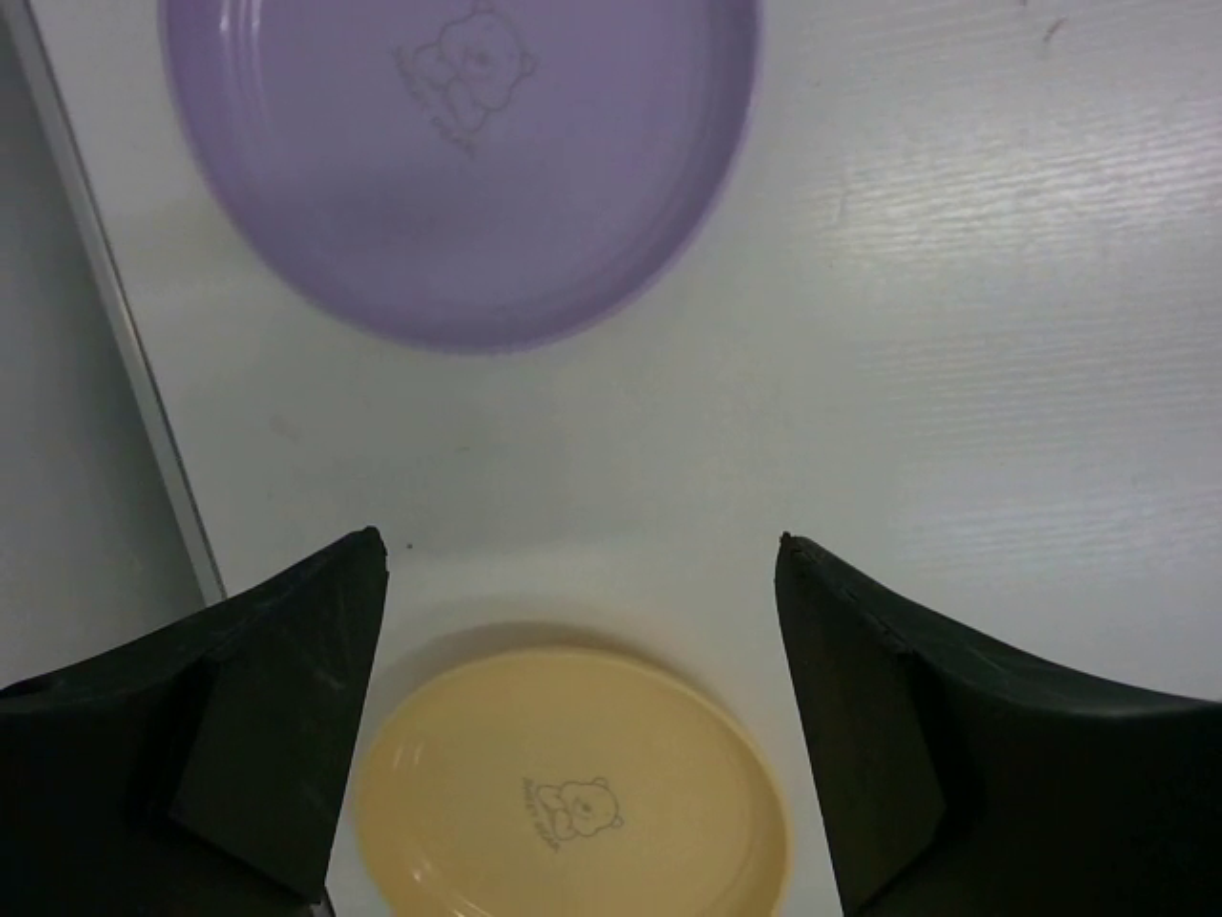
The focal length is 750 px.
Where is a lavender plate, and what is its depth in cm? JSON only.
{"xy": [468, 172], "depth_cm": 27.1}
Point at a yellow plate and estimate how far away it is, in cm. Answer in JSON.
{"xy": [545, 782], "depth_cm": 35.0}
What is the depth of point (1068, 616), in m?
0.30
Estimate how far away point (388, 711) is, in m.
0.35
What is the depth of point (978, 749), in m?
0.07
